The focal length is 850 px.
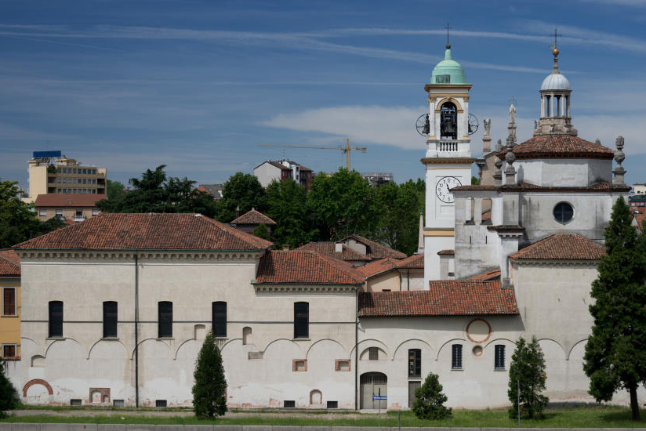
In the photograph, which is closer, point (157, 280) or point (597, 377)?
point (597, 377)

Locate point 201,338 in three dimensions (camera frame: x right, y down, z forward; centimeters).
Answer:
(-570, 582, 3997)

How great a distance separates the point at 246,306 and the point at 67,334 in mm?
8632

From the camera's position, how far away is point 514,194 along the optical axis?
136 feet

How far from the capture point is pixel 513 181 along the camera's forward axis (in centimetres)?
4164

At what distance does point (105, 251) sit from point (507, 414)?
19.9 metres

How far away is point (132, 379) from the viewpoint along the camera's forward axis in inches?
1570

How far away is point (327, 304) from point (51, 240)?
13481mm

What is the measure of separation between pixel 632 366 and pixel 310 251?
16.4 meters

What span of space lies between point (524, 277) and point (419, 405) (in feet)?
26.8

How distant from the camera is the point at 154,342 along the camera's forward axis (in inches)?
1576

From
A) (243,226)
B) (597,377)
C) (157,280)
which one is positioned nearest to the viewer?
(597,377)

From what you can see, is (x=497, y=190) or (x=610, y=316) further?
(x=497, y=190)

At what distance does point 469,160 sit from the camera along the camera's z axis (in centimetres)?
5923

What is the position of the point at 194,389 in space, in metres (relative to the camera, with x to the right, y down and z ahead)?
(-5.23, 7.09, 34.62)

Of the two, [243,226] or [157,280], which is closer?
[157,280]

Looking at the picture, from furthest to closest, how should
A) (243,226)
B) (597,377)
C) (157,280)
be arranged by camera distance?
(243,226)
(157,280)
(597,377)

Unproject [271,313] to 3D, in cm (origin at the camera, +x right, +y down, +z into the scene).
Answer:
(-241, 459, 3977)

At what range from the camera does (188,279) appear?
40.1 meters

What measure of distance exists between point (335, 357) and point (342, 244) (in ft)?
128

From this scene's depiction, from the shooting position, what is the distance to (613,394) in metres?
37.1

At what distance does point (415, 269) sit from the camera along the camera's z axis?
62291 millimetres

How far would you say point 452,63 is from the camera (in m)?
61.5
